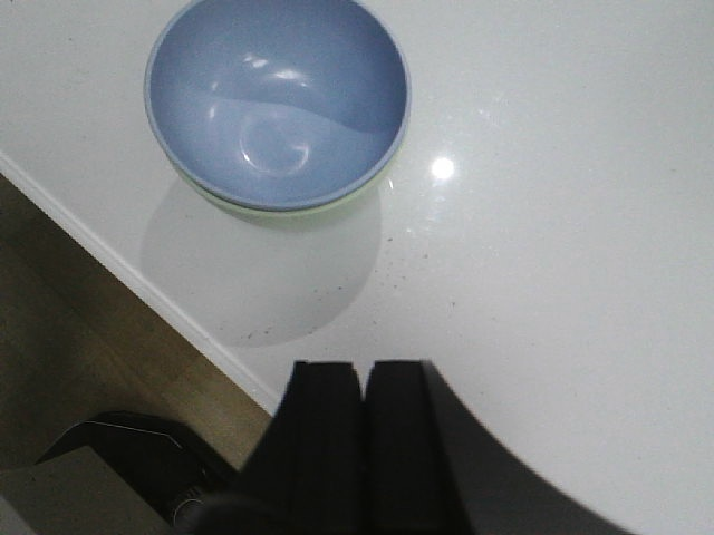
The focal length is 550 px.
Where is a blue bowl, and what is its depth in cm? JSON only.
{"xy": [276, 99], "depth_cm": 34.2}
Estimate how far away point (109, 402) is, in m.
0.971
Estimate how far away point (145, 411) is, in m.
0.965
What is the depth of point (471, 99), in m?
0.375
